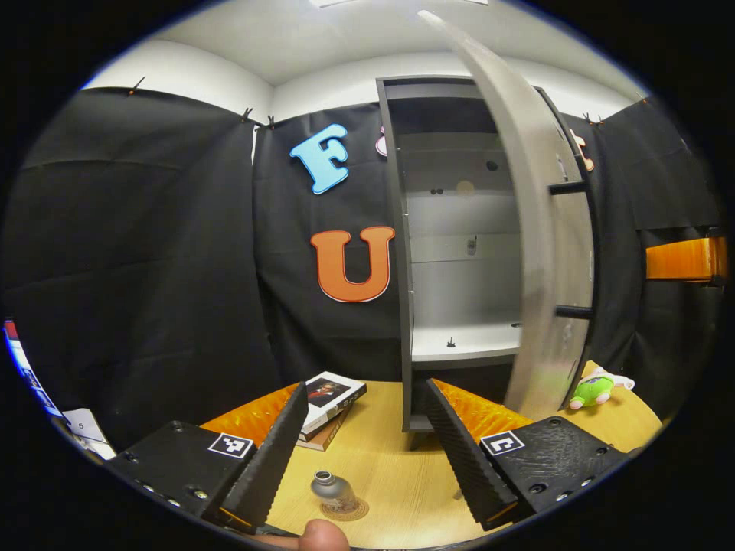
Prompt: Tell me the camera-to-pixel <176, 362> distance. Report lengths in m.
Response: 0.627

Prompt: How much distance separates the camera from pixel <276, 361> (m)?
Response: 0.969

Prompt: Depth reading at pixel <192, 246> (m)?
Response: 0.692

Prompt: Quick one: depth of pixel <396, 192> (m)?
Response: 0.354

